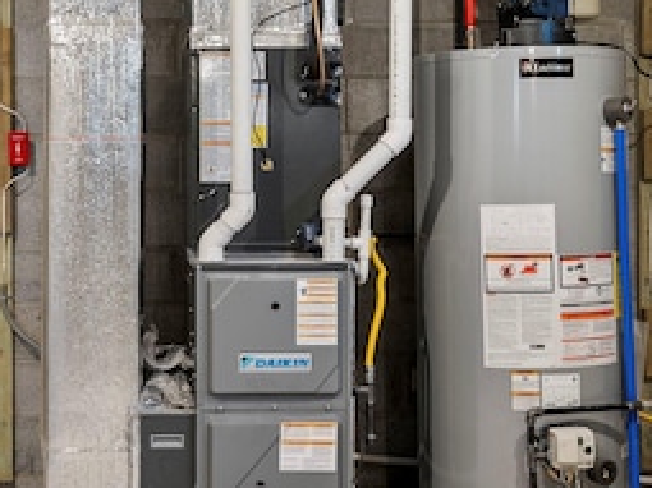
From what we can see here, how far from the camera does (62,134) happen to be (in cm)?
271

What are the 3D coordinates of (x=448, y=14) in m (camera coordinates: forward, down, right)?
(3.57, -0.72, 0.38)

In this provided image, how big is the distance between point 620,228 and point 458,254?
424mm

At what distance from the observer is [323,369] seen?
273 cm

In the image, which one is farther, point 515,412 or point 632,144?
point 632,144

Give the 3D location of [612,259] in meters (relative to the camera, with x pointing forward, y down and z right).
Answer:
(3.01, 0.04, 0.74)

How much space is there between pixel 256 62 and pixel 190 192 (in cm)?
40

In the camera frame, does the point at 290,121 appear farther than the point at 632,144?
No

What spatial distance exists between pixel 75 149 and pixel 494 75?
110 cm

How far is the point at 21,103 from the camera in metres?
3.42

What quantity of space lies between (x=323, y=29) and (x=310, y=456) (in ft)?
3.57

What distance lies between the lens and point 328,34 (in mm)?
2886

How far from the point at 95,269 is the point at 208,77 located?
1.92 feet

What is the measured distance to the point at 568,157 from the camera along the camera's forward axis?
2955 millimetres

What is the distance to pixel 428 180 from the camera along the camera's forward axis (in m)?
3.09

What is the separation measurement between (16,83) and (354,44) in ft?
3.50

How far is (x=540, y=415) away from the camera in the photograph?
2.93 m

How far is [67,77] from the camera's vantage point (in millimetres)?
2707

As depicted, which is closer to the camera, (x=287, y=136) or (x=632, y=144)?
(x=287, y=136)

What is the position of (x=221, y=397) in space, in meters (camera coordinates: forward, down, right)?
(2.71, 0.38, -0.26)

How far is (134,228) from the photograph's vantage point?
275 centimetres
